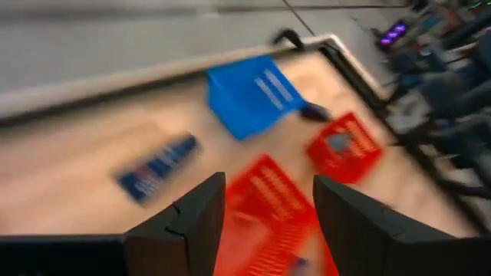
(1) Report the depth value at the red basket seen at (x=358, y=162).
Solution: Roughly 48.7 centimeters from the viewpoint.
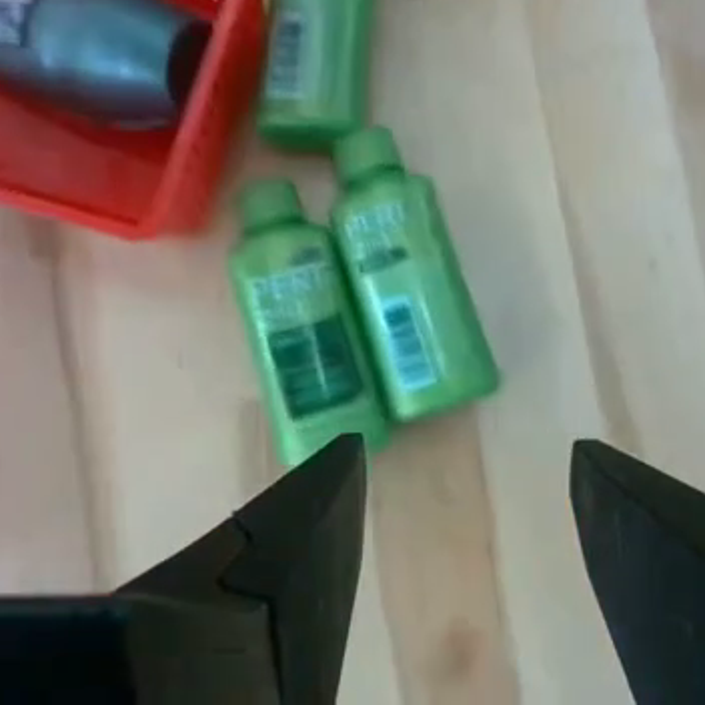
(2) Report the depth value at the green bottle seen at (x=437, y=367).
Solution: Roughly 21.4 centimeters from the viewpoint.
